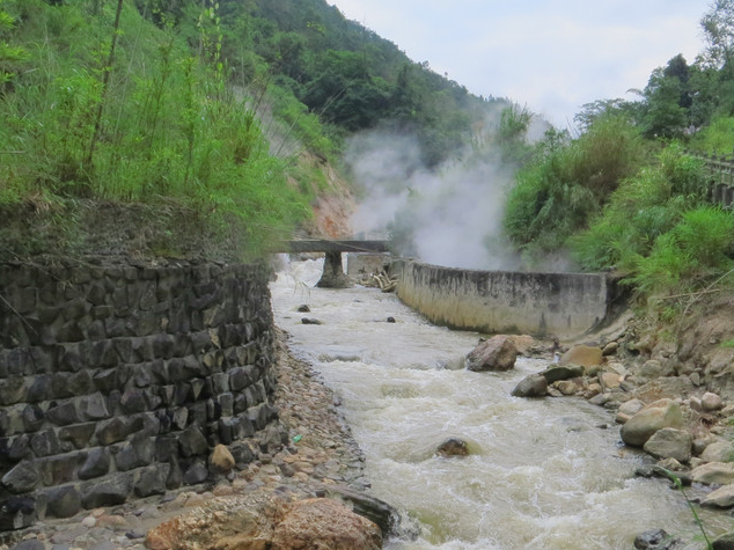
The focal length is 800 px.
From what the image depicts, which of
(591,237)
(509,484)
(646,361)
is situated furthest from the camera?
(591,237)

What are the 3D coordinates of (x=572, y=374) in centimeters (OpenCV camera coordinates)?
(319, 154, 1216)

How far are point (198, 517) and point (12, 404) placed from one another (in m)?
1.50

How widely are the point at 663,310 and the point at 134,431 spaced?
393 inches

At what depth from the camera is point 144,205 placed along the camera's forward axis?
21.9 ft

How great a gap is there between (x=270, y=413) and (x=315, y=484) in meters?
1.04

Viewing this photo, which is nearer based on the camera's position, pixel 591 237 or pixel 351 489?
pixel 351 489

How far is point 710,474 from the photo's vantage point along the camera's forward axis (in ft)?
24.6

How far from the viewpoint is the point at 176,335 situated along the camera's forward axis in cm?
663

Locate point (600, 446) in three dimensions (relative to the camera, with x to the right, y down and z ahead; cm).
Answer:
(268, 197, 898)

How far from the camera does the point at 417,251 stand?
25.4 meters

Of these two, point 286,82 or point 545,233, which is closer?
point 545,233

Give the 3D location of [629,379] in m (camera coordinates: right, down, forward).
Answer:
(4.02, 1.60, 11.99)

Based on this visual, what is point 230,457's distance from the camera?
22.3 feet

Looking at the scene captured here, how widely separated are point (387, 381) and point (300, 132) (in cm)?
393

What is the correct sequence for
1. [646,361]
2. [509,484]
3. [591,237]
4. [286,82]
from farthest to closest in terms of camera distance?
[286,82], [591,237], [646,361], [509,484]

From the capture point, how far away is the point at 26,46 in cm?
705

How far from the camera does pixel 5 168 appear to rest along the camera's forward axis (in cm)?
587

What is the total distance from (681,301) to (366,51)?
133ft

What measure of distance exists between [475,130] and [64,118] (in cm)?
2972

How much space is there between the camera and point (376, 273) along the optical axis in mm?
28642

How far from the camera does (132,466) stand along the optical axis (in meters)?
6.21

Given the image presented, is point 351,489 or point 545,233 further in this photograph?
point 545,233
